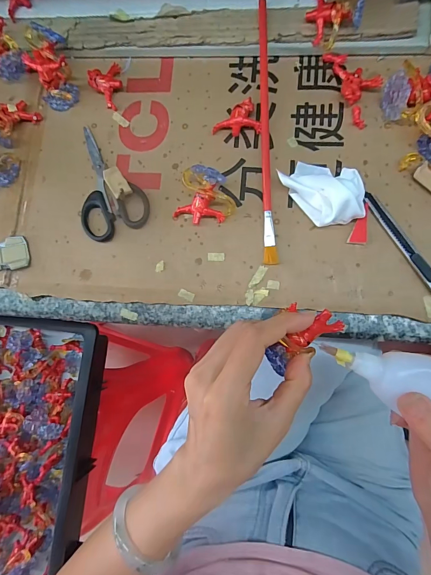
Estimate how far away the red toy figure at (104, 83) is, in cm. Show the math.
Edges: (114, 62), (114, 111)
True size ≈ 5.1 cm
Size in the image = 111 - 62 = 49 px
Focal length ≈ 330 px
Depth = focal length · true size / size in the image = 330 · 5.1 / 49 = 34.3 cm
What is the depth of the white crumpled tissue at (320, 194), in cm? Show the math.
Edges: (281, 183), (363, 183)
True size ≈ 7.4 cm
Size in the image = 363 - 281 = 82 px
Depth = focal length · true size / size in the image = 330 · 7.4 / 82 = 29.8 cm
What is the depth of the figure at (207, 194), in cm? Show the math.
Edges: (176, 209), (234, 209)
True size ≈ 5.5 cm
Size in the image = 234 - 176 = 58 px
Depth = focal length · true size / size in the image = 330 · 5.5 / 58 = 31.3 cm
